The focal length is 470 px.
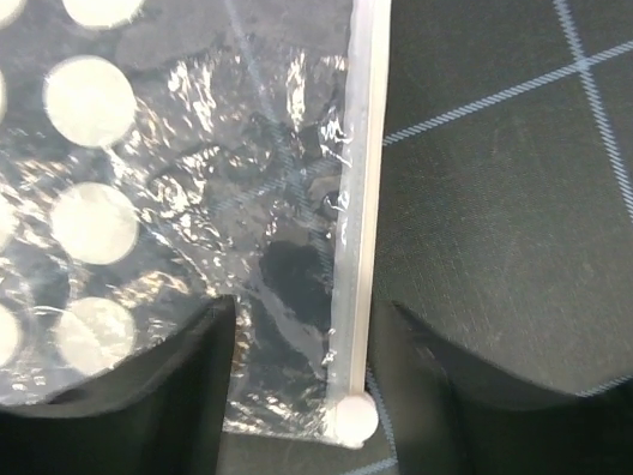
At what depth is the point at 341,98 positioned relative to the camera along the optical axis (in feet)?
0.517

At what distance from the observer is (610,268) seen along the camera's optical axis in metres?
0.157

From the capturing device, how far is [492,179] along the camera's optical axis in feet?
0.523

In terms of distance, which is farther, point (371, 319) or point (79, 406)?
point (371, 319)

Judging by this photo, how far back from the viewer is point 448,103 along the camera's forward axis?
160mm

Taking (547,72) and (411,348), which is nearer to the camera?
(411,348)

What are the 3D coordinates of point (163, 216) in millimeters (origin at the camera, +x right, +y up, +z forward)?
(-53, 7, 164)

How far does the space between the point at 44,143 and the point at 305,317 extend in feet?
0.354

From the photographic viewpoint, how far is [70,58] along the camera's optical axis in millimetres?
161

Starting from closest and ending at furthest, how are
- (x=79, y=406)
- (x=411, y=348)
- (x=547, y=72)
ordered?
1. (x=79, y=406)
2. (x=411, y=348)
3. (x=547, y=72)

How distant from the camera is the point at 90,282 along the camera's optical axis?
166 mm

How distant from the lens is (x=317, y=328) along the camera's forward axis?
6.42 inches

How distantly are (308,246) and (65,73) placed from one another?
0.101 metres

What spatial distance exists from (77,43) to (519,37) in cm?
15.0

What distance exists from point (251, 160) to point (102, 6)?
7.2 cm

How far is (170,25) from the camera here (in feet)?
0.539

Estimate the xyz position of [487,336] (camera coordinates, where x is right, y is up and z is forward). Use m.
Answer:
(0.059, -0.034, 0.160)

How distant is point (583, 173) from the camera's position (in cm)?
15.7

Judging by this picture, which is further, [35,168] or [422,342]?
[35,168]

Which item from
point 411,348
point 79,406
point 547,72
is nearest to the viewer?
point 79,406

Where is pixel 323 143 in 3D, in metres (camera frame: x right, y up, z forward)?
(0.002, 0.031, 0.159)

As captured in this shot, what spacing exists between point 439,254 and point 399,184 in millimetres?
28

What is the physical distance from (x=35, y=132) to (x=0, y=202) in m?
0.027
